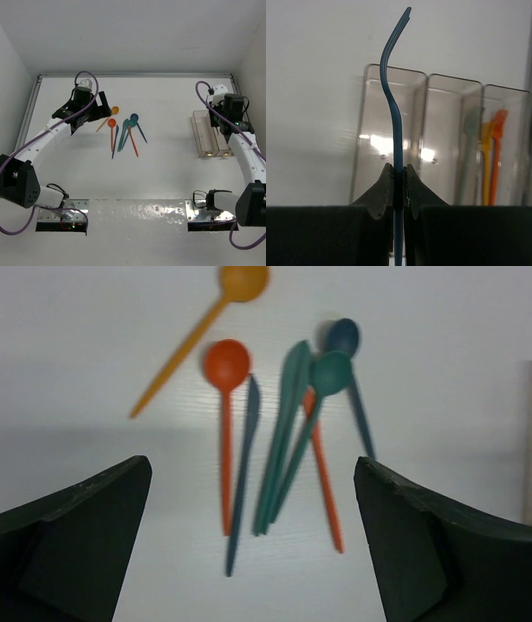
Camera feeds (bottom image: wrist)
jaw tip to the blue spoon seen at x=344, y=336 distance - 22.5 cm
sideways alignment to the yellow-orange spoon seen at x=241, y=276 - left 1.4 cm
fingertips to the orange spoon seen at x=227, y=365 - 17.0 cm
the yellow-orange spoon seen at x=241, y=276 distance to camera - 30.4 cm
